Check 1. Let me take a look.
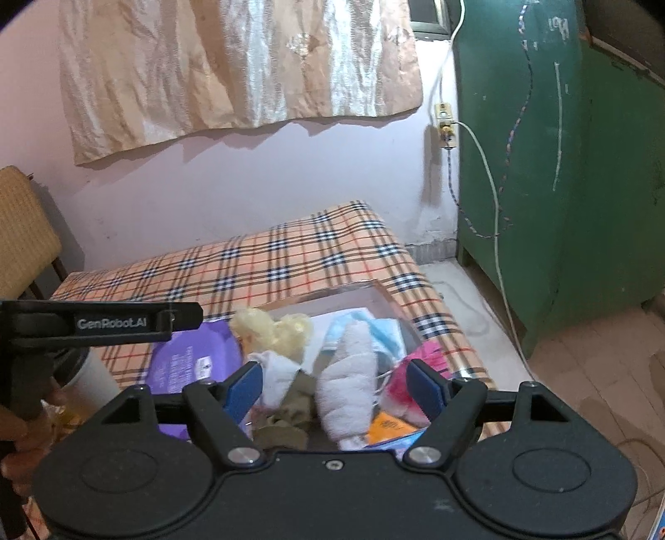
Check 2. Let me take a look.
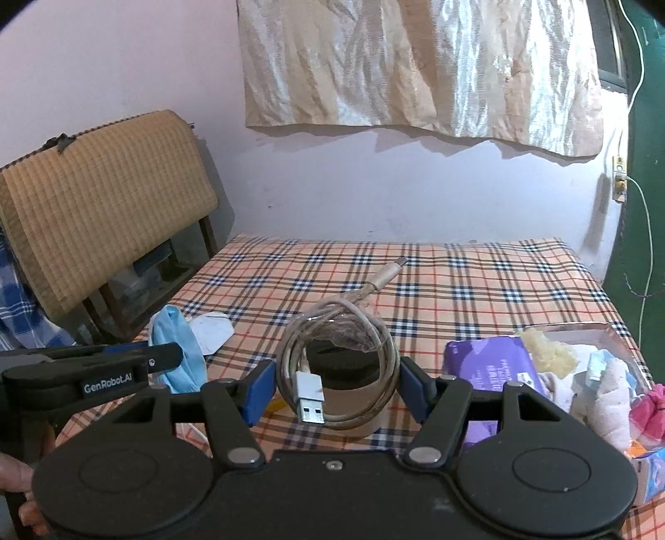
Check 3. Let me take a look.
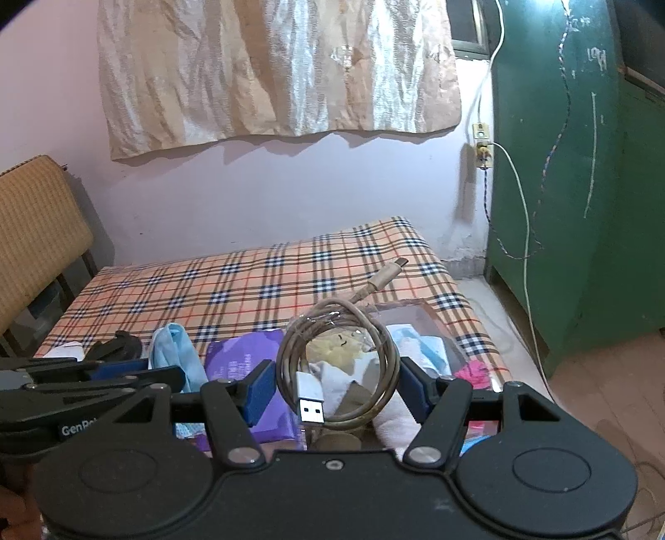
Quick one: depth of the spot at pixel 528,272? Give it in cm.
Approx. 84.6 cm
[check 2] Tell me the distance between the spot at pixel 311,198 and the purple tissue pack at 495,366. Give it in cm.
Approx. 99.3 cm
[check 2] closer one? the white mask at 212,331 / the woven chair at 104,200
The white mask
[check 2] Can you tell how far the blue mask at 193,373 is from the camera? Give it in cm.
Approx. 22.0 cm
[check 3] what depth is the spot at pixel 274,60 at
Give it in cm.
Approx. 74.7 cm
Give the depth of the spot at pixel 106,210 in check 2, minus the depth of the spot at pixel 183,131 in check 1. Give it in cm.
-15.0 cm
